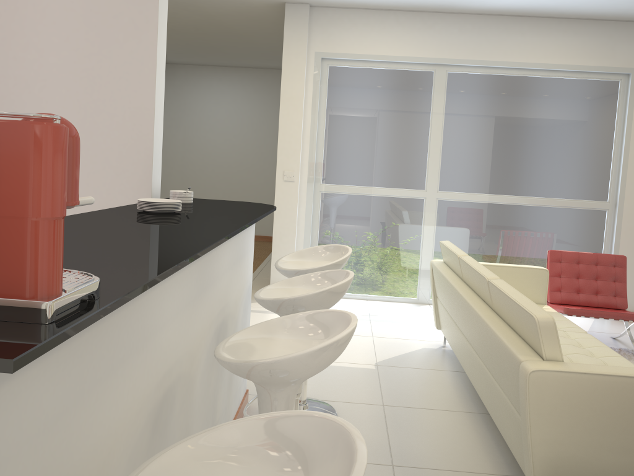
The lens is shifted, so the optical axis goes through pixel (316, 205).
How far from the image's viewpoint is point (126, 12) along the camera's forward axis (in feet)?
10.5

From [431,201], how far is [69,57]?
159 inches

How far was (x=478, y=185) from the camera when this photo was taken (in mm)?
6043

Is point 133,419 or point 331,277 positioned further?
point 331,277

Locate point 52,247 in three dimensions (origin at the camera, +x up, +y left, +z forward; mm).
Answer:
(-67, 422, 873)

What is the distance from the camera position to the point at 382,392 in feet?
12.0

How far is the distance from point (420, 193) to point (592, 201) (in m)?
1.87

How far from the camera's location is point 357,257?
6.17 metres

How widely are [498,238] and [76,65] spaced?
4606 mm

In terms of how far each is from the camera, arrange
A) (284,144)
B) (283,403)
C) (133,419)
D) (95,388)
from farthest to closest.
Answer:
(284,144)
(283,403)
(133,419)
(95,388)

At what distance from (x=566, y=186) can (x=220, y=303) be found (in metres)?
4.80

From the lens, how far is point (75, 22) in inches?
127

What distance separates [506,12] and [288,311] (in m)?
4.75

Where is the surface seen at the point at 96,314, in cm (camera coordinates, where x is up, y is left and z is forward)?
(-19, 38, 94)

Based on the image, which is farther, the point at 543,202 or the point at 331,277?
the point at 543,202

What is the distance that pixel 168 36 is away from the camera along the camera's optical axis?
25.9ft

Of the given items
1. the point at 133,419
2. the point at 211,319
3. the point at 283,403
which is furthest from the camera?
the point at 211,319

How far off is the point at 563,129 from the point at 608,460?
448cm

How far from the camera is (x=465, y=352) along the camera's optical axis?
3.53 meters

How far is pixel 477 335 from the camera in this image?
121 inches

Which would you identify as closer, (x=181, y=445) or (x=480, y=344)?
(x=181, y=445)

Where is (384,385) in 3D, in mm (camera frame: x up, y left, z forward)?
(-1238, -464, 3784)

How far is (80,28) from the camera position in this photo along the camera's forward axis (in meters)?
3.22
